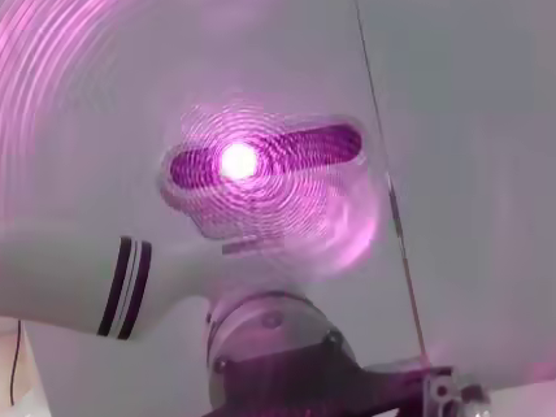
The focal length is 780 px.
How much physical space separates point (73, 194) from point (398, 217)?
31.4 centimetres

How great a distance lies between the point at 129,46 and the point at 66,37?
0.058 meters

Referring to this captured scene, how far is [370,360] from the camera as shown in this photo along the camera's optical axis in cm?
79.2

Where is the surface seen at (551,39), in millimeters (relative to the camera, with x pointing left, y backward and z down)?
(-251, -715, -155)

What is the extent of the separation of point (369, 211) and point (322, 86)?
0.128 meters

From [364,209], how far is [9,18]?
37.7 cm

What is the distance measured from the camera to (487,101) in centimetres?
73.0

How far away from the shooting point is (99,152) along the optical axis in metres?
0.755

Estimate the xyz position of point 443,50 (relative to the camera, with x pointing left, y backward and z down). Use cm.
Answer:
(-15.3, -72.1, -14.7)

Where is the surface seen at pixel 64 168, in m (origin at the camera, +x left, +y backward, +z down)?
(0.205, -0.761, -0.039)

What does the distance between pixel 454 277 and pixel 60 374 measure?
1.320 feet

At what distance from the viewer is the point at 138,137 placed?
751 mm

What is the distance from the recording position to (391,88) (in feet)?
2.394

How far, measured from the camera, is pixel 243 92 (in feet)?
2.417

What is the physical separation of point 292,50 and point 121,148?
0.620ft

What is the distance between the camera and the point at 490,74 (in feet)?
2.378

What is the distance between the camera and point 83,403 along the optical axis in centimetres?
80.8

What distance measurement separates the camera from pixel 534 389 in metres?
0.782
